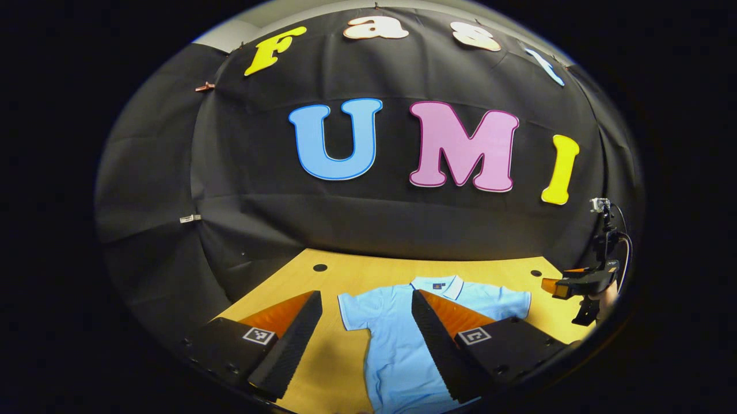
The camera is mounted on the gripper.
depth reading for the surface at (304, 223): 69 cm
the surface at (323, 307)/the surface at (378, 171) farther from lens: the surface at (378, 171)
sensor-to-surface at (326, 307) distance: 42 cm
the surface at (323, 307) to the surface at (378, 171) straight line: 47 cm
